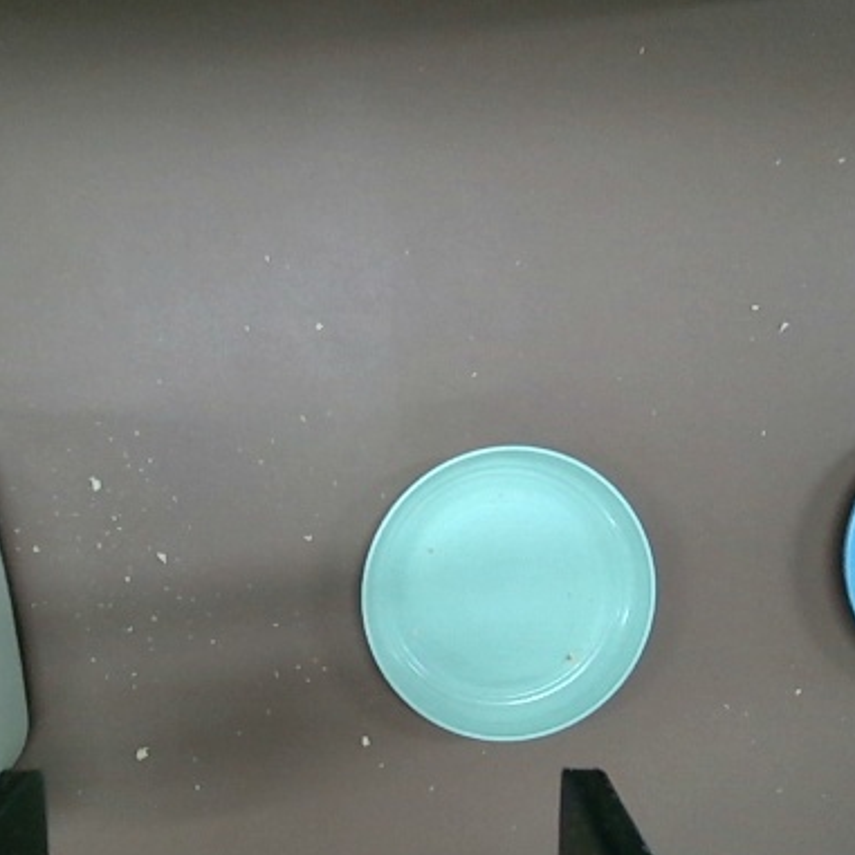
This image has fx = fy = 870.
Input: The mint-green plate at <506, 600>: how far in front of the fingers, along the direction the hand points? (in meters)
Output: 0.426m.
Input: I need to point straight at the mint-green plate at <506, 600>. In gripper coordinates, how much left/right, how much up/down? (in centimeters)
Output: Right 10.8cm; down 7.2cm.
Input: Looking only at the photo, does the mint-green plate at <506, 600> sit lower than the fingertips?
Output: No.
